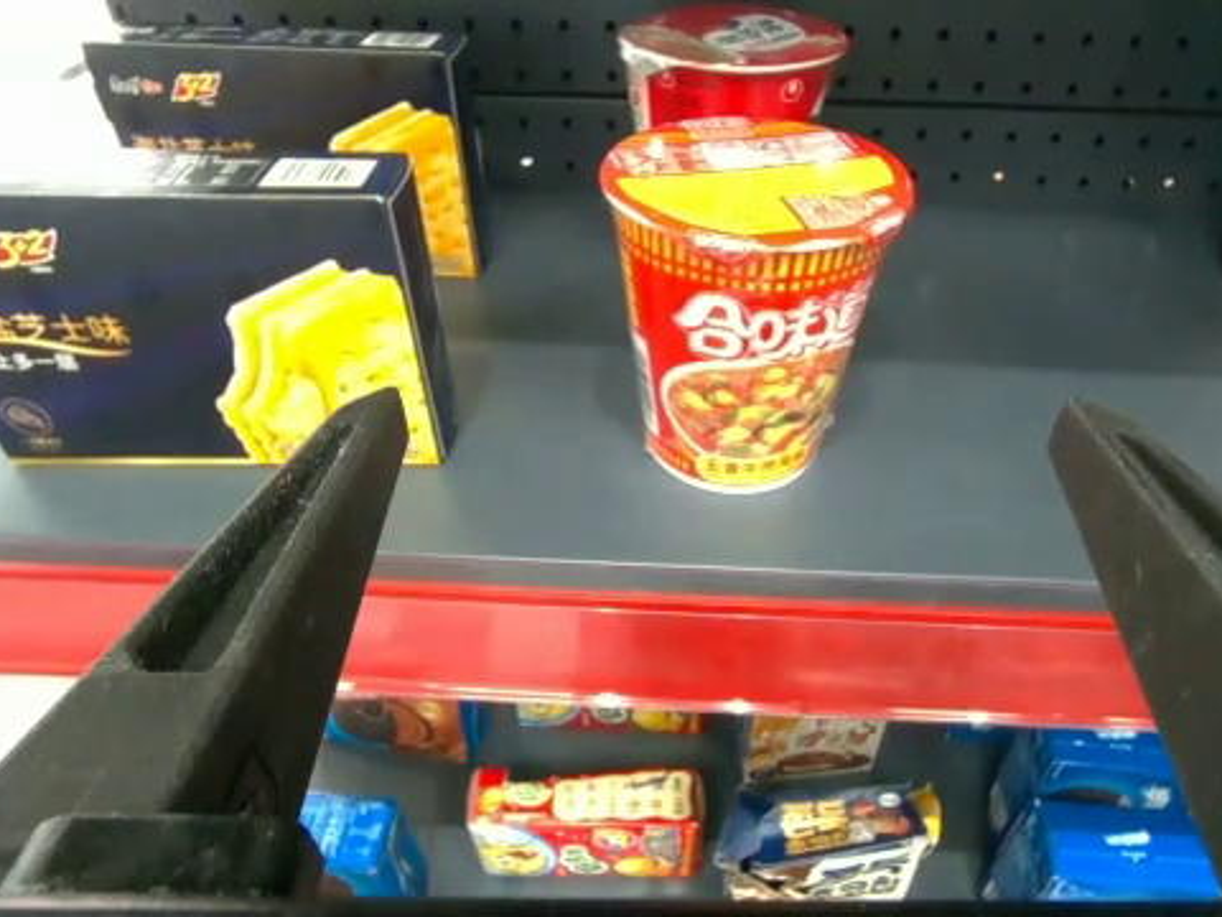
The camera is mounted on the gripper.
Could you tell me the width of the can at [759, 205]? 7.1 cm
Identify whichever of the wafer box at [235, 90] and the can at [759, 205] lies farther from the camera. The wafer box
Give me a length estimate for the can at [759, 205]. 11.7 cm
